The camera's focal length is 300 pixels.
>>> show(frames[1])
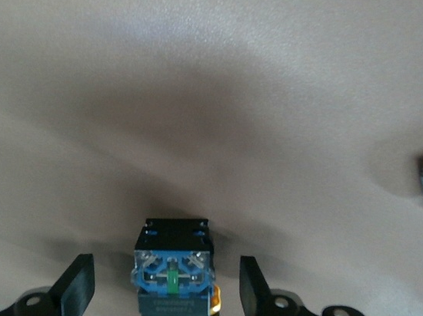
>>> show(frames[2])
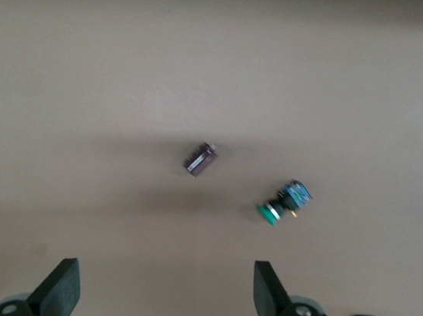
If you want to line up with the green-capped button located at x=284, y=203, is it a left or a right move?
Relative to the gripper, the green-capped button located at x=284, y=203 is on the right.

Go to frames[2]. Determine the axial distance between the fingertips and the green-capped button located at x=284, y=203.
Only counting the approach direction, the green-capped button located at x=284, y=203 is forward of the fingertip plane by 30.4 cm.

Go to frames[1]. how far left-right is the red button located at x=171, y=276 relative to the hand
Relative to the jaws, the side-to-side position of the red button located at x=171, y=276 is 0.3 cm right.

